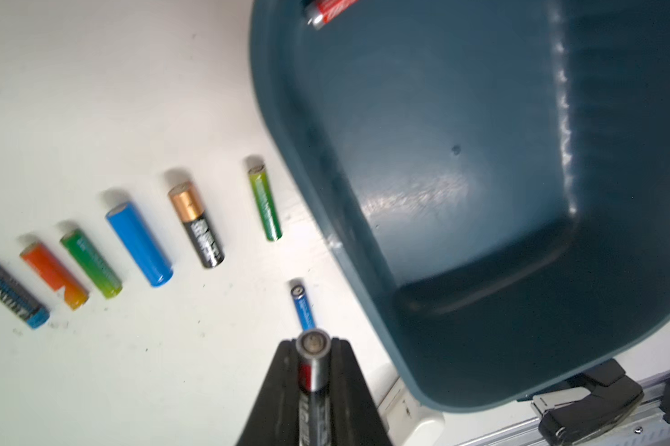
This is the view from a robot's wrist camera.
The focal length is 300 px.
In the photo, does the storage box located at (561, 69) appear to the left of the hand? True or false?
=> false
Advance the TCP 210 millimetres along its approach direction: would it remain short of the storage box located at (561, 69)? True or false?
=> false
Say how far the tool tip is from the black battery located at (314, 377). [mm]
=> 14
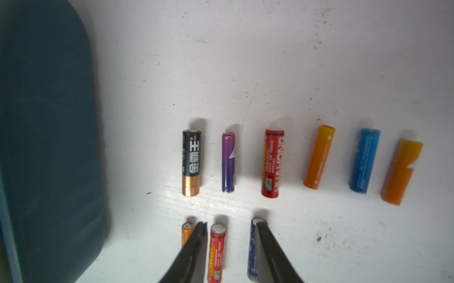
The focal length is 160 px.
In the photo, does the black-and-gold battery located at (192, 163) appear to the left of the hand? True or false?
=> true
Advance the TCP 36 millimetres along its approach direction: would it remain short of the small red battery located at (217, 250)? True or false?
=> false
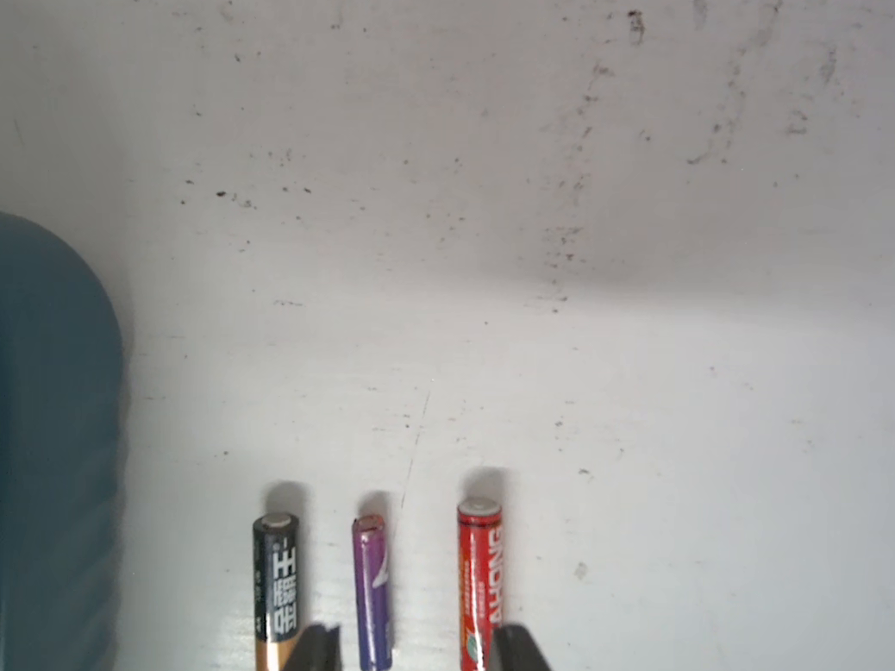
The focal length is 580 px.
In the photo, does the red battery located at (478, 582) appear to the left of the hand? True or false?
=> false
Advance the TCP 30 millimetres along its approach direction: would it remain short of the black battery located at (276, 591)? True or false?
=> true
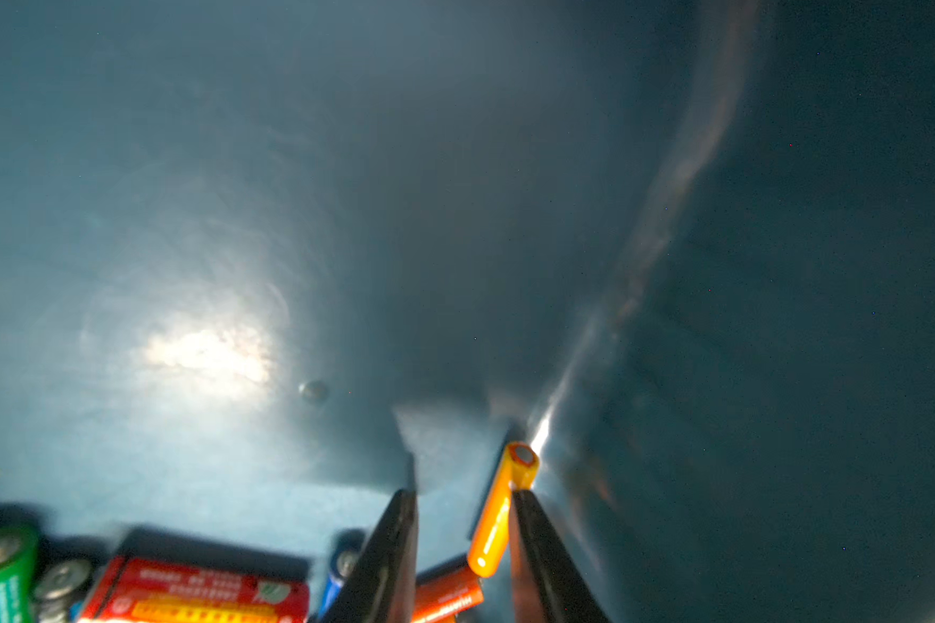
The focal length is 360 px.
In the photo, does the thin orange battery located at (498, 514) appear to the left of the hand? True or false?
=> false
